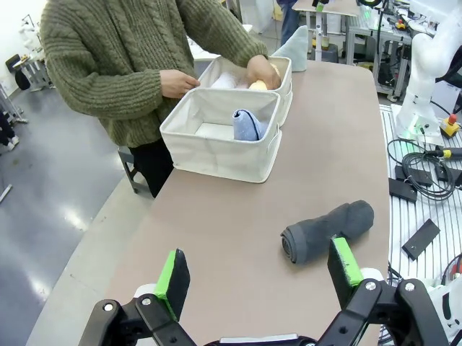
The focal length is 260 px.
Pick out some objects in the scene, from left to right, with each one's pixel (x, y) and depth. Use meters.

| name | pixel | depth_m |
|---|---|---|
| white fabric storage bin | [198, 133] | 0.825 |
| white fabric storage bin | [220, 65] | 0.915 |
| blue rolled cloth | [247, 127] | 0.585 |
| light blue cloth | [296, 48] | 0.944 |
| dark gray rolled towel | [304, 241] | 0.466 |
| black rectangular plate | [403, 190] | 0.726 |
| black rectangular plate | [416, 245] | 0.601 |
| black rectangular plate | [421, 176] | 0.741 |
| black rectangular plate | [441, 175] | 0.732 |

